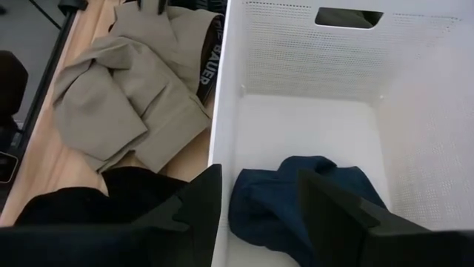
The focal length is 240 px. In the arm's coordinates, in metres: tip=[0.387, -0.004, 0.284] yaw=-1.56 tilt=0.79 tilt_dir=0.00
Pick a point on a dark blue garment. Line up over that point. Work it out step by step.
Dark blue garment: at (265, 219)
Going straight down, the gripper lands at: (243, 221)
Gap right in the image ~ 0.028 m
Gap up in the image ~ 0.001 m
Image right, in the arm's axes = (cos(yaw), sin(yaw)) = (cos(-1.56), sin(-1.56)) = (0.011, -1.000)
Image up, in the arm's axes = (-sin(yaw), cos(yaw)) = (1.000, 0.011)
Move = gap right * image right + gap up * image up = 0.028 * (0.011, -1.000) + 0.001 * (1.000, 0.011) = (0.001, -0.028) m
Target = tip + move = (0.387, -0.004) + (0.001, -0.028) = (0.388, -0.032) m
Length of the move = sqrt(0.001**2 + (-0.028)**2) = 0.028 m
Lined up before moving (within 0.02 m)? 0.028 >= 0.02, so no
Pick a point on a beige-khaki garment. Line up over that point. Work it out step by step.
Beige-khaki garment: at (129, 108)
Going straight down, the gripper lands at: (243, 221)
Gap right in the image ~ -0.177 m
Gap up in the image ~ 0.164 m
Image right, in the arm's axes = (cos(yaw), sin(yaw)) = (cos(-1.56), sin(-1.56)) = (0.011, -1.000)
Image up, in the arm's axes = (-sin(yaw), cos(yaw)) = (1.000, 0.011)
Move = gap right * image right + gap up * image up = -0.177 * (0.011, -1.000) + 0.164 * (1.000, 0.011) = (0.162, 0.179) m
Target = tip + move = (0.387, -0.004) + (0.162, 0.179) = (0.549, 0.175) m
Length of the move = sqrt(0.162**2 + 0.179**2) = 0.241 m
Lined up before moving (within 0.02 m)? 0.241 >= 0.02, so no
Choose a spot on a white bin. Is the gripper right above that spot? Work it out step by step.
White bin: at (354, 96)
Going straight down, the gripper lands at: (243, 221)
Gap right in the image ~ 0.201 m
Gap up in the image ~ 0.214 m
Image right, in the arm's axes = (cos(yaw), sin(yaw)) = (cos(-1.56), sin(-1.56)) = (0.011, -1.000)
Image up, in the arm's axes = (-sin(yaw), cos(yaw)) = (1.000, 0.011)
Move = gap right * image right + gap up * image up = 0.201 * (0.011, -1.000) + 0.214 * (1.000, 0.011) = (0.216, -0.199) m
Target = tip + move = (0.387, -0.004) + (0.216, -0.199) = (0.603, -0.203) m
Length of the move = sqrt(0.216**2 + (-0.199)**2) = 0.294 m
Lined up (within 0.02 m)? 0.294 >= 0.02, so no
